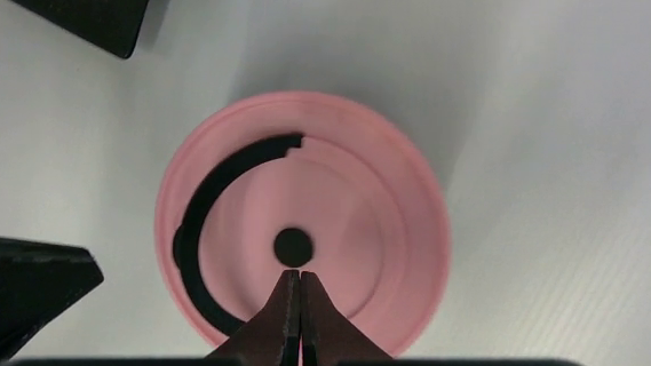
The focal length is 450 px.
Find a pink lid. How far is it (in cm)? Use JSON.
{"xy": [352, 188], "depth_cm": 17.0}
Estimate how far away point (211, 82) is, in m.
0.247
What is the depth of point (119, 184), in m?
0.276
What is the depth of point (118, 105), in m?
0.263
